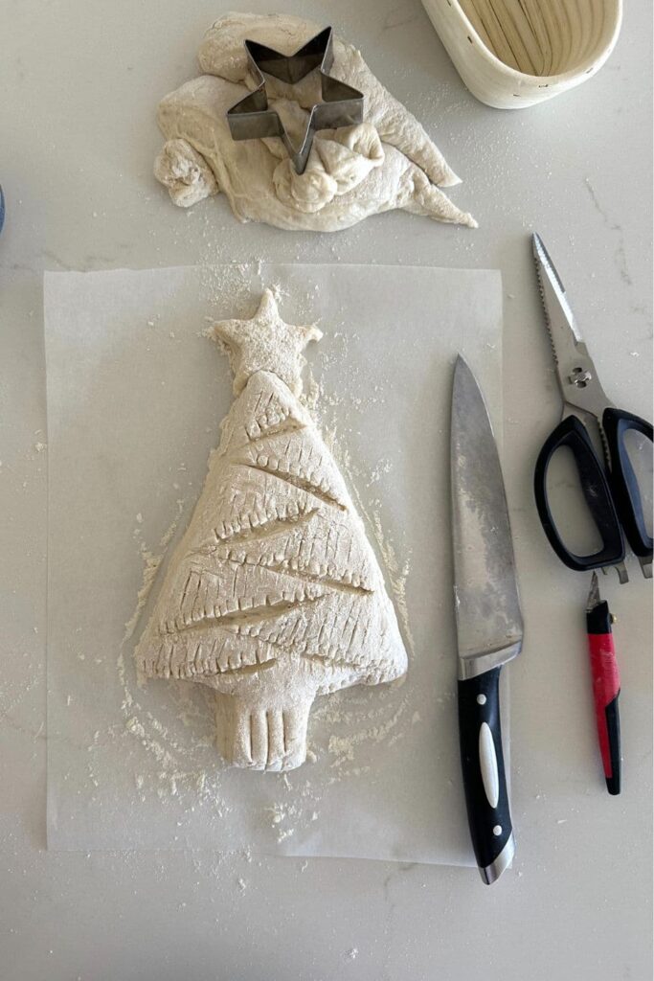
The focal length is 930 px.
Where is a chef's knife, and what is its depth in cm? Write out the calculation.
Position in the image: (483, 619)
Endpoints: (459, 356), (490, 882)
Apparent size = √((490 - 459)² + (882 - 356)²) = 527 px
Real size ≈ 32.7 cm
Depth = focal length · real size / apparent size = 930 · 32.7 / 527 = 57.7 cm
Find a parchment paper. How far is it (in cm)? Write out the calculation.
Position in the image: (153, 485)
Endpoints: (236, 848), (260, 269)
Apparent size = √((260 - 236)² + (848 - 269)²) = 579 px
Real size ≈ 36.8 cm
Depth = focal length · real size / apparent size = 930 · 36.8 / 579 = 59.1 cm
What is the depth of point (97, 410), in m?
0.596
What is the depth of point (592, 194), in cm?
60.3
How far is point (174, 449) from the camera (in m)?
0.595
